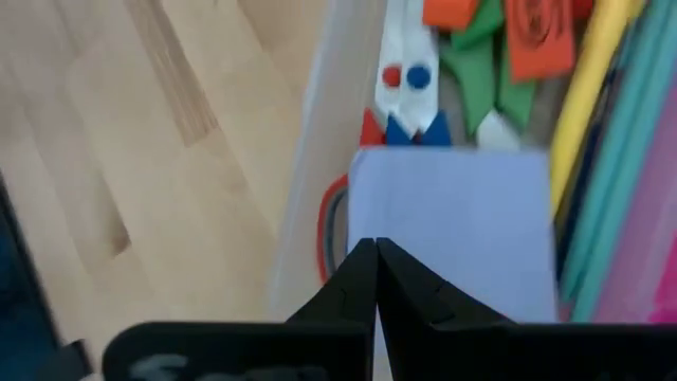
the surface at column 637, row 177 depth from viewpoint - 11.9 cm
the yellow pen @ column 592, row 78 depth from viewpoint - 12.6 cm
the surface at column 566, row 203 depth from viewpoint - 13.4 cm
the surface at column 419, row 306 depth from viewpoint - 6.4 cm
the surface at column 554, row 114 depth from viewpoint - 13.8 cm
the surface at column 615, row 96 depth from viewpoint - 12.4 cm
